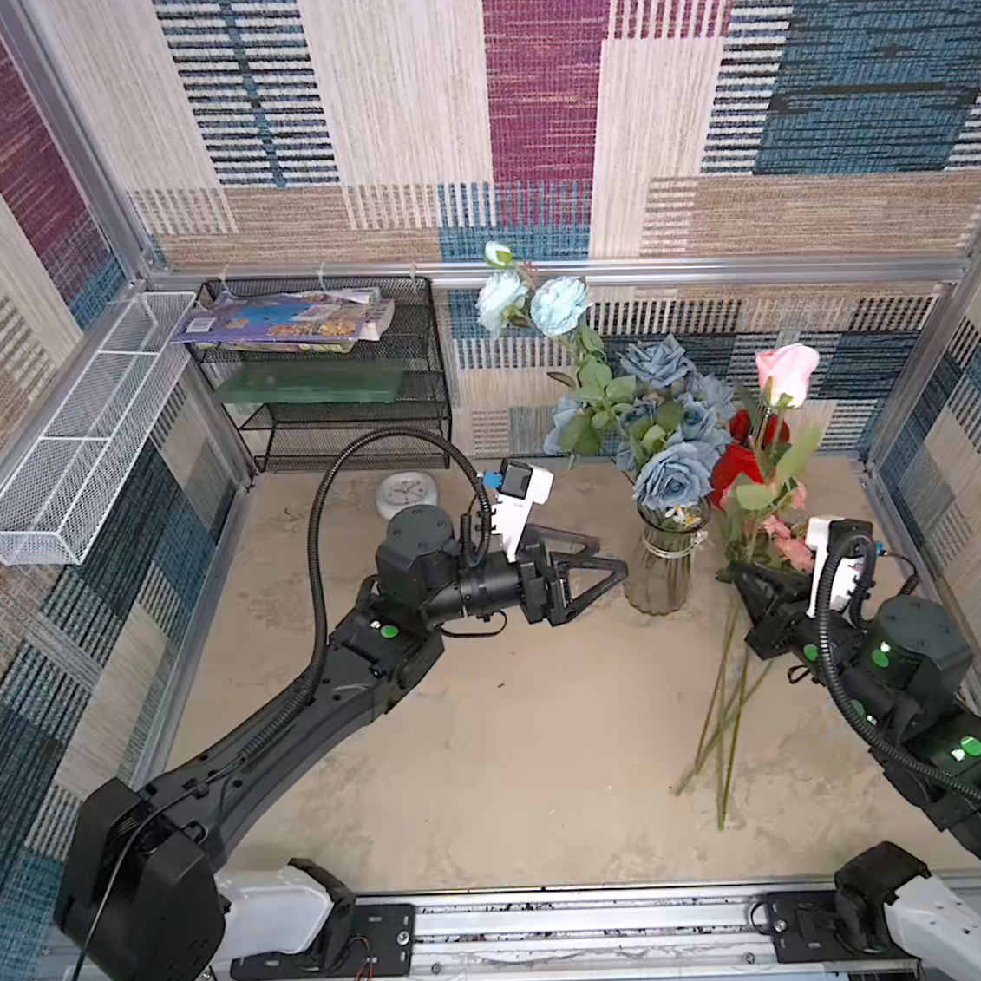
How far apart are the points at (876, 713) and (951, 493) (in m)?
0.660
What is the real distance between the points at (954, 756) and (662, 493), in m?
0.366
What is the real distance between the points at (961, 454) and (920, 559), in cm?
20.1
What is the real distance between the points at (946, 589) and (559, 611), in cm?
80.3
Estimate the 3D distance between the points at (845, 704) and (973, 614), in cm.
70.8
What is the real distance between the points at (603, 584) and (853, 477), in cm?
79.3
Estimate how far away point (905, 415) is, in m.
1.167
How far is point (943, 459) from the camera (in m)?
1.071
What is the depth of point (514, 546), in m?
0.614
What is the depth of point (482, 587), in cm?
61.8
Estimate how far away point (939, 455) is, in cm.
107.7
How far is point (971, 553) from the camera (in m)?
1.010
